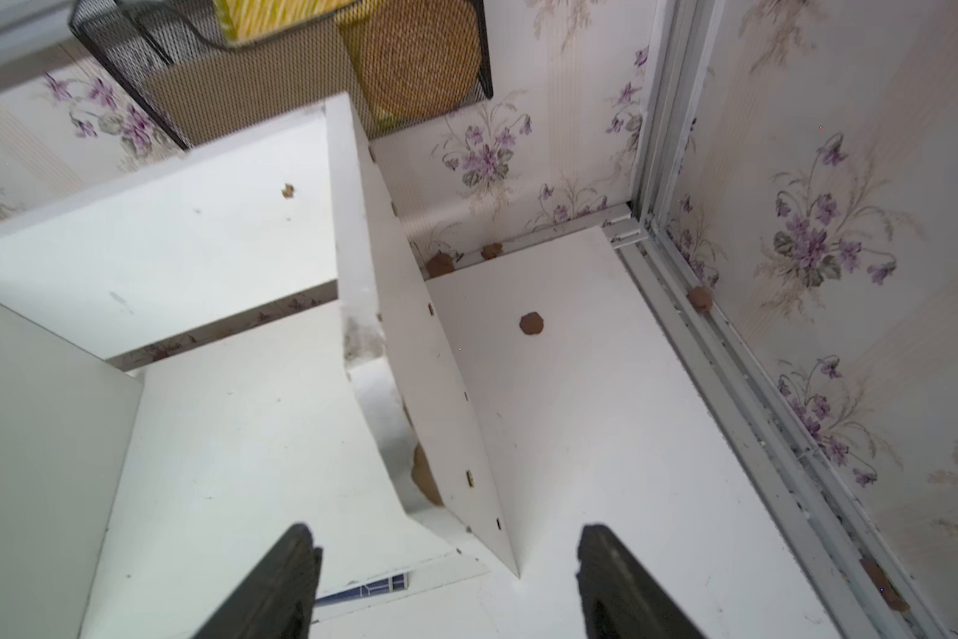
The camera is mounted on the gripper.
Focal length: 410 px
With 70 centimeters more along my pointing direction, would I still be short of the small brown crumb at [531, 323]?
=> no
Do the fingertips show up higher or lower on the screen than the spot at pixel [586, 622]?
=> higher
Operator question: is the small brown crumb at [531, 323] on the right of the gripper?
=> yes
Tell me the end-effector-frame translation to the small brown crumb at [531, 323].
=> right: 11.2 centimeters, then down: 15.0 centimeters, then forward: 38.9 centimeters
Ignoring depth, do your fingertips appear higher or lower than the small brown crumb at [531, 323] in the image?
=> lower
